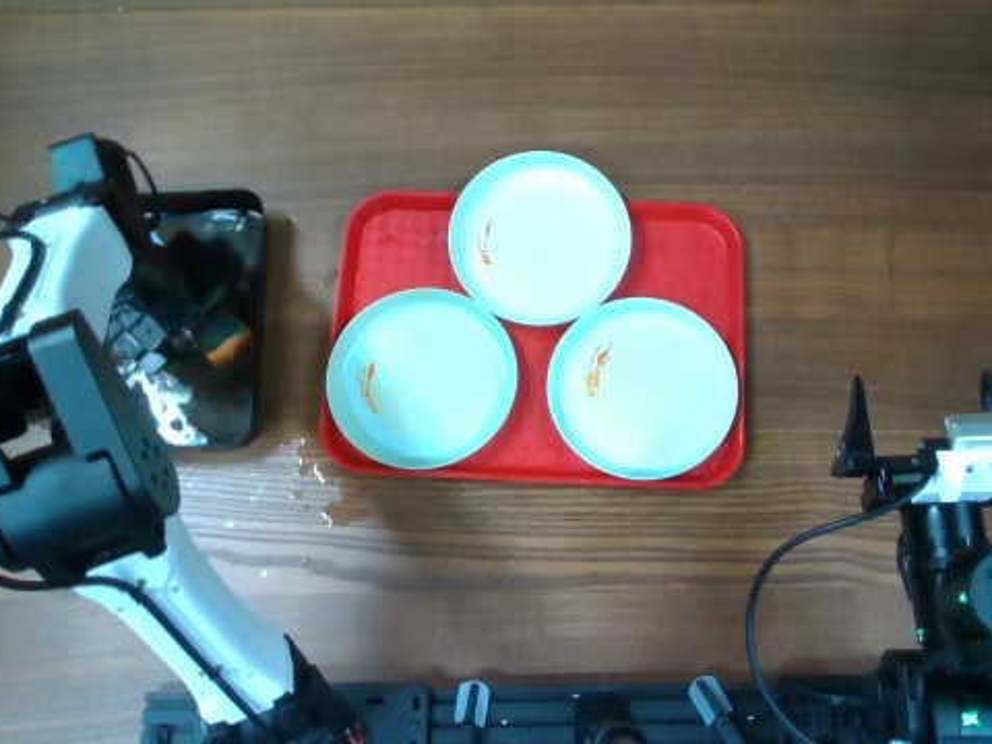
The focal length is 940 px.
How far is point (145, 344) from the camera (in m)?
0.84
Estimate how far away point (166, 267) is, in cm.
78.2
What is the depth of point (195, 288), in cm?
83.4
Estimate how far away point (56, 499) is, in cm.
50.0
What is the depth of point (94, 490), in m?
0.50
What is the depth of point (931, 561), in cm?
67.3
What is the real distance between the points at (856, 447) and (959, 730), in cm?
20.1
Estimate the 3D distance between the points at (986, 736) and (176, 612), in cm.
52.7
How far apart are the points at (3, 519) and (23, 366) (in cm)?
8.3
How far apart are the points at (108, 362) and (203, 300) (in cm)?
34.2
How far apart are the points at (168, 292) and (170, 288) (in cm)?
0.7
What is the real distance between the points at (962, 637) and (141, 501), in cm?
51.8
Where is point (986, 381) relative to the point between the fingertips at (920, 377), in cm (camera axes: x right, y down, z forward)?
4.6, 0.3, -1.5
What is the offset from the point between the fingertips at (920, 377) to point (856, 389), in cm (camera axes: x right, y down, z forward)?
-5.4, 1.0, -1.1
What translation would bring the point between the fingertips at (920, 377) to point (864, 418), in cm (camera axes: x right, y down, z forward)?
-5.4, 3.1, -3.1
